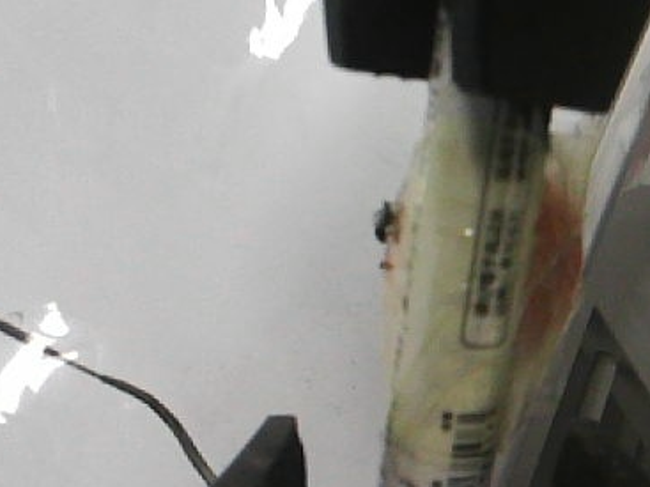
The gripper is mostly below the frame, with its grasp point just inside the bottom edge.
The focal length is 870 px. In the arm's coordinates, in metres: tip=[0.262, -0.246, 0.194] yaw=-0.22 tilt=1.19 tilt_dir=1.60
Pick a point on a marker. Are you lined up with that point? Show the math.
Marker: pixel (473, 372)
Where the gripper would land if lowered straight down: (426, 480)
Error right in the picture ≈ 0.013 m
Error up in the picture ≈ 0.006 m
Picture right, in the arm's axes = (cos(yaw), sin(yaw)) = (cos(-0.22), sin(-0.22)) = (0.976, -0.218)
Picture up, in the arm's axes = (-sin(yaw), cos(yaw)) = (0.218, 0.976)
Move = error right * picture right + error up * picture up = 0.013 * (0.976, -0.218) + 0.006 * (0.218, 0.976) = (0.014, 0.003) m
Goal = tip + move = (0.262, -0.246) + (0.014, 0.003) = (0.276, -0.243) m
Distance to move = sqrt(0.014^2 + 0.003^2) = 0.014 m
Lined up (within 0.02 m)? 0.014 < 0.02, so yes
